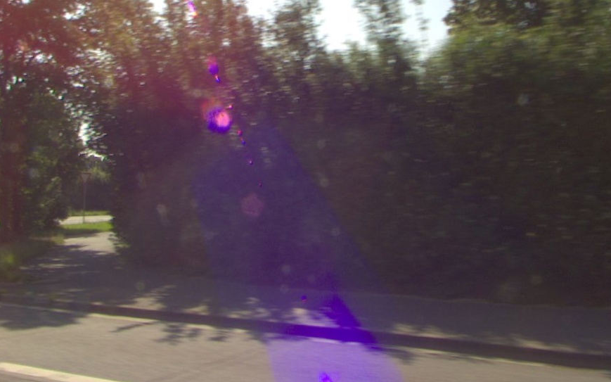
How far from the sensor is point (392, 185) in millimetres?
10681

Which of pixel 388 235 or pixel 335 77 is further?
pixel 335 77

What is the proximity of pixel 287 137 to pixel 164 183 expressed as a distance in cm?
381

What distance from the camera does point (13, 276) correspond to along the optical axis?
1351cm

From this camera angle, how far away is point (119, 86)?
15256 millimetres

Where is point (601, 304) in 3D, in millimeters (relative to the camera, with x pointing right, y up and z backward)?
(3913, -1455, -9405)

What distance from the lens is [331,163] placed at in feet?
36.7

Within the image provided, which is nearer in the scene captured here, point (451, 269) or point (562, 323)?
point (562, 323)

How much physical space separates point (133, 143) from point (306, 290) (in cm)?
661

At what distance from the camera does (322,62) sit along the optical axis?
11683mm

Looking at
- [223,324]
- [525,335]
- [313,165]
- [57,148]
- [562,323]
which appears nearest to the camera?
[525,335]

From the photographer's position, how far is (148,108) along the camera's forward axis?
13365mm

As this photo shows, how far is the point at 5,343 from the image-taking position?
7.85 meters

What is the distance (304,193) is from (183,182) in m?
3.54

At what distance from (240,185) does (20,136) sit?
11825 millimetres

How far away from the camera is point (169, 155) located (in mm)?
14112

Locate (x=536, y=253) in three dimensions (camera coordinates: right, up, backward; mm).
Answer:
(3200, -844, -9836)

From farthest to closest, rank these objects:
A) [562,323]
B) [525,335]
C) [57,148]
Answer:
1. [57,148]
2. [562,323]
3. [525,335]

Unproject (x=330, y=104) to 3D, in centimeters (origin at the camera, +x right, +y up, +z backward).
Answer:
(40, 134, -1124)

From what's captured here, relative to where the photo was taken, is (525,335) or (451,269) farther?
(451,269)

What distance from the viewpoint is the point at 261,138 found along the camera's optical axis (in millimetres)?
12318

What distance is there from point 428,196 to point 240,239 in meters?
3.50

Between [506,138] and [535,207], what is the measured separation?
3.31ft
